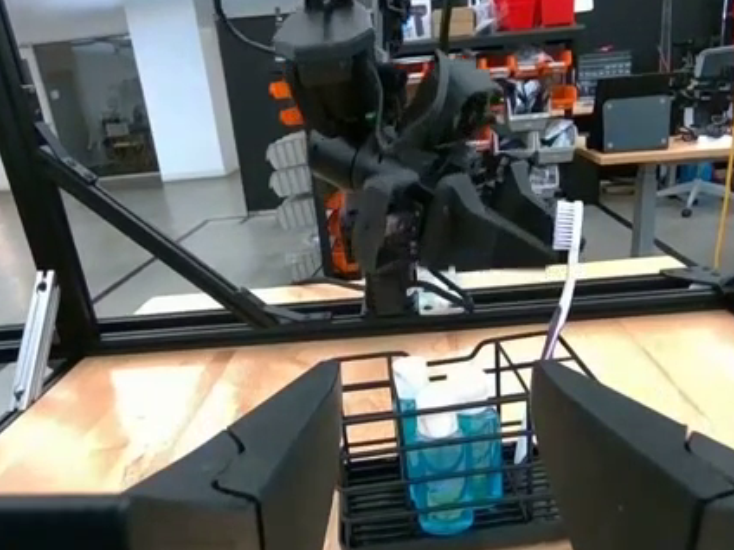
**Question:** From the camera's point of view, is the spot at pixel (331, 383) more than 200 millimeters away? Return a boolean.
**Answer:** false

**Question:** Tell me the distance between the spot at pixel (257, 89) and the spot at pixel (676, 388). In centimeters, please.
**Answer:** about 386.8 centimeters

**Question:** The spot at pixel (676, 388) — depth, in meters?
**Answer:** about 0.466 meters

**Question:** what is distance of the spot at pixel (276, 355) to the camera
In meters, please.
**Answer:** about 0.605 meters

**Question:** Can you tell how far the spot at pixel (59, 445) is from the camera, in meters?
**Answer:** about 0.485 meters

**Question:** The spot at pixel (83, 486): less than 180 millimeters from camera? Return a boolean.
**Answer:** false

